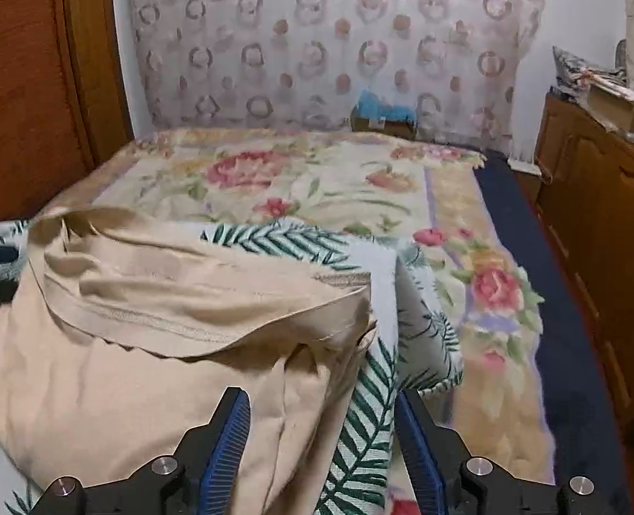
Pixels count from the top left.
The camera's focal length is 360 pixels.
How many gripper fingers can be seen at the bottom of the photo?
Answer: There are two gripper fingers.
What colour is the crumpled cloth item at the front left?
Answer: Beige
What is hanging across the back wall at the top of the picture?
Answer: It is a curtain patterned with circles.
Check if pixel (504,304) is closer to camera than the patterned curtain at (324,13).
Answer: Yes.
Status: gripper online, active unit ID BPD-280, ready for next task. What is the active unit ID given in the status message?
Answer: The active unit ID is BPD-280.
